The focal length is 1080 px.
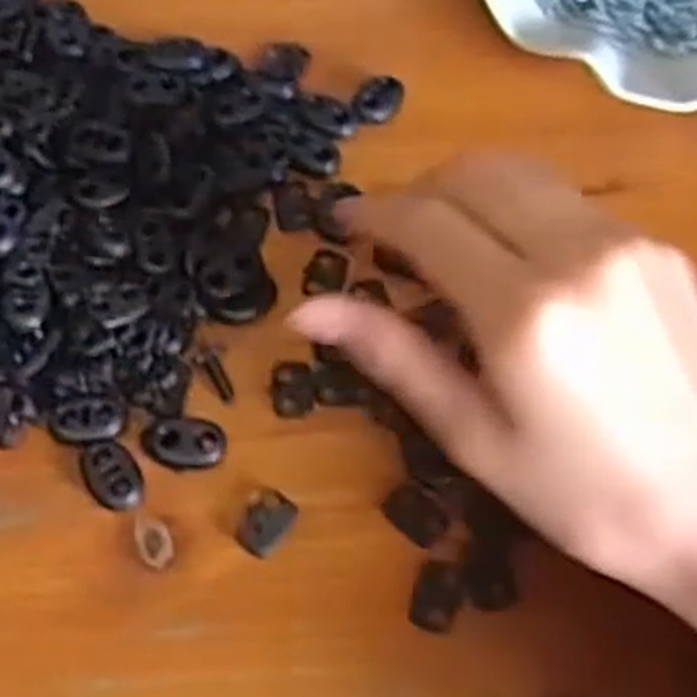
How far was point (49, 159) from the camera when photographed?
1.135 ft

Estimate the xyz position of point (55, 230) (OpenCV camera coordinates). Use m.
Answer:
(-0.092, -0.037, 0.334)

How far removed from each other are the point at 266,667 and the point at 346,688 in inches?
0.84

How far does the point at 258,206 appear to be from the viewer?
1.188 feet

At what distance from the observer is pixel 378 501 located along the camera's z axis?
31.7 centimetres

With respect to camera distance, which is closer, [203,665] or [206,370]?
[203,665]

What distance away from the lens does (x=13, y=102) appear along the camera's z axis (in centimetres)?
35.5

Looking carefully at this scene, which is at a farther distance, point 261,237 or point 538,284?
point 261,237

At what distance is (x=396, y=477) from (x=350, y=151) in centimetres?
11.7

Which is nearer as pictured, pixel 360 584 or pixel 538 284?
pixel 538 284

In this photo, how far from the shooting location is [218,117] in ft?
1.195

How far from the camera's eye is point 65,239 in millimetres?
334

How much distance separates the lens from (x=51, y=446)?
12.31 inches

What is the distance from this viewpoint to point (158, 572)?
302 mm

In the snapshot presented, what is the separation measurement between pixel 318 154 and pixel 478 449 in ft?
0.461

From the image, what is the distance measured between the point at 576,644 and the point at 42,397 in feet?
0.535

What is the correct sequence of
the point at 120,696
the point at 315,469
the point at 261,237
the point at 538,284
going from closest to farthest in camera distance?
the point at 538,284
the point at 120,696
the point at 315,469
the point at 261,237

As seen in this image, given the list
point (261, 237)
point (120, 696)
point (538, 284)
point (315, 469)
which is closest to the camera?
point (538, 284)

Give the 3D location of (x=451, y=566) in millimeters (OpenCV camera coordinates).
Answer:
(28, 60, 311)

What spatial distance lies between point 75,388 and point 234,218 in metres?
0.083

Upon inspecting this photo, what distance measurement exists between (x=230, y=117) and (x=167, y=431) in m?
0.117

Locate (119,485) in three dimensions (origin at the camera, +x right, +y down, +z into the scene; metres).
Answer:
(-0.065, 0.039, 0.306)

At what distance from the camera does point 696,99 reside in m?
0.369
